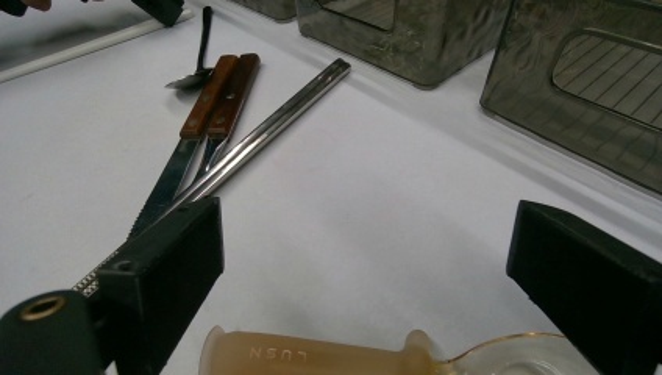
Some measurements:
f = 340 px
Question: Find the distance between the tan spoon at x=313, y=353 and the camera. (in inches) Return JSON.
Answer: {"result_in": 4.5}

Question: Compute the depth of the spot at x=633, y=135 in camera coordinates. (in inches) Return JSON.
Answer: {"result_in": 6.3}

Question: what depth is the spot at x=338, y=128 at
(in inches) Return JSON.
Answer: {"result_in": 8.6}

